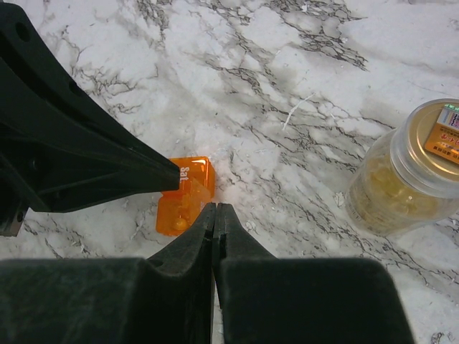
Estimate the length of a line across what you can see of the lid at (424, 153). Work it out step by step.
Real size: about 3.7 cm
Edges: (424, 103), (424, 193)
Size in pixels = 193 - 103 = 90 px
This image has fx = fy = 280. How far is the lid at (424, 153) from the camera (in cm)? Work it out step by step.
Distance from the camera = focal length * real size / size in pixels = 280 * 3.7 / 90 = 11.5 cm
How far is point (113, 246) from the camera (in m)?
0.227
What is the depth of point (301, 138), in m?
0.226
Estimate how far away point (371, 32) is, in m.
0.246
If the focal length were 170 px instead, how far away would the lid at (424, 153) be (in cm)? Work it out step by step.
Distance from the camera = focal length * real size / size in pixels = 170 * 3.7 / 90 = 7.0 cm
